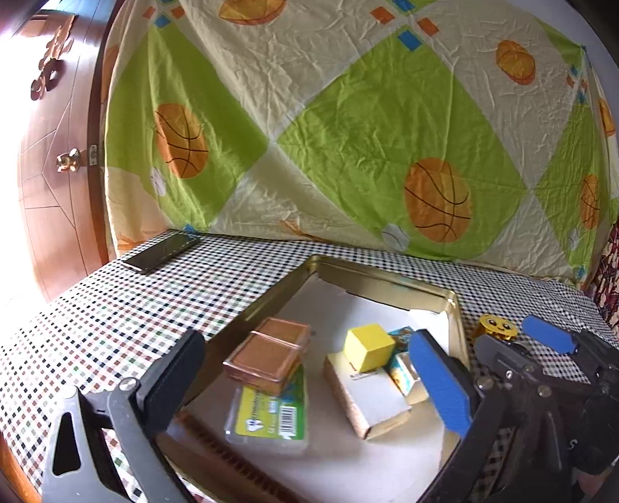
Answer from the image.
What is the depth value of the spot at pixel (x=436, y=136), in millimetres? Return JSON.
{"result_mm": 358}
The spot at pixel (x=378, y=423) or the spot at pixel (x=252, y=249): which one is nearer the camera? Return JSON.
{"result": "spot at pixel (x=378, y=423)"}
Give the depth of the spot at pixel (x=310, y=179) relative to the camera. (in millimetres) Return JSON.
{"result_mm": 434}
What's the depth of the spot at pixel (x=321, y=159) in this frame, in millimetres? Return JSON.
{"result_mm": 409}
